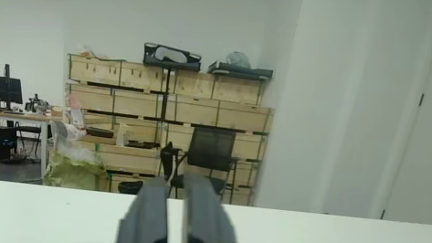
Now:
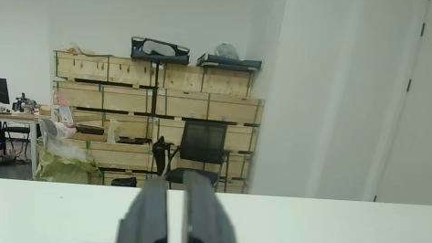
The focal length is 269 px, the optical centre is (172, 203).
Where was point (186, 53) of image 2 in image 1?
[198, 60]
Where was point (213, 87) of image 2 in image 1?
[223, 94]
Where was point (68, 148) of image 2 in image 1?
[77, 150]
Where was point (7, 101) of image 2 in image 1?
[20, 101]
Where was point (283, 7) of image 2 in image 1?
[297, 18]
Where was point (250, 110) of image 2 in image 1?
[260, 119]
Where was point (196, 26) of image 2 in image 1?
[209, 33]
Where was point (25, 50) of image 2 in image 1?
[40, 52]
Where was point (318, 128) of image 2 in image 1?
[327, 139]
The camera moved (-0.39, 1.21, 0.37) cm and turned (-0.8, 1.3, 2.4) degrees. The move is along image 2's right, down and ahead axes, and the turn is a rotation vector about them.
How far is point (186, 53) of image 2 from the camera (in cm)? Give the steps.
Match in image 1: (198, 60)
Lens distortion: small
Corrected for the turn = (198, 60) rotated by (0.8, -1.3, -2.4) degrees = (186, 55)
Disparity in y = 55 - 53 = 2 px, too small to triangulate
Depth: about 254.8 cm
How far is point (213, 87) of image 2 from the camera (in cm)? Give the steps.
Match in image 1: (223, 94)
Lens distortion: small
Corrected for the turn = (223, 94) rotated by (0.8, -1.3, -2.4) degrees = (212, 88)
Disparity in x = 212 - 213 = -1 px, too small to triangulate
Depth: about 270.4 cm
